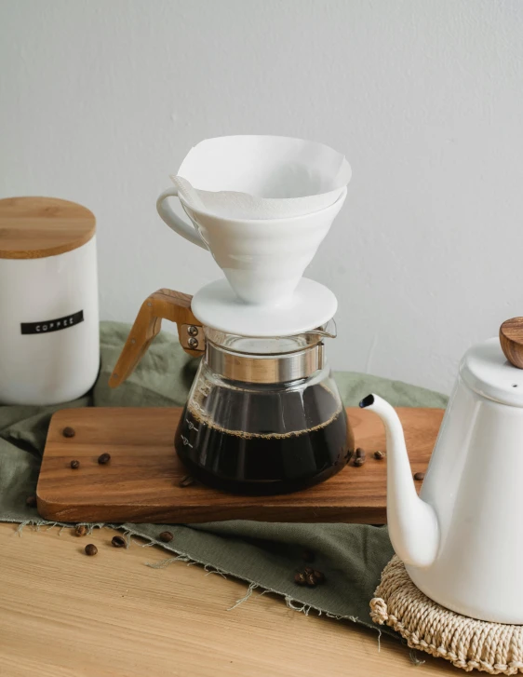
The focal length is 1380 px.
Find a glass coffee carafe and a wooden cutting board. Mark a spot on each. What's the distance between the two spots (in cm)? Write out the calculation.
Glass coffee carafe: at (250, 403), depth ≈ 98.1 cm
Wooden cutting board: at (162, 474), depth ≈ 103.4 cm
Gap in the image plane ≈ 8.7 cm
Depth gap = 103.4 − 98.1 = 5.3 cm
Straight-line distance = √(gap in the image plane² + depth gap²) = √(8.7² + 5.3²) = 10.2 cm
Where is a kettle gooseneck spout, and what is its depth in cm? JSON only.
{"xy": [404, 495], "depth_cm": 84.8}
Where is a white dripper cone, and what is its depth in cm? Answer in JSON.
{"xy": [260, 209], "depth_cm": 91.1}
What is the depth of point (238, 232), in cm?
91.5
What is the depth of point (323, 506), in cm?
99.5
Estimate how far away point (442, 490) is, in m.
0.861
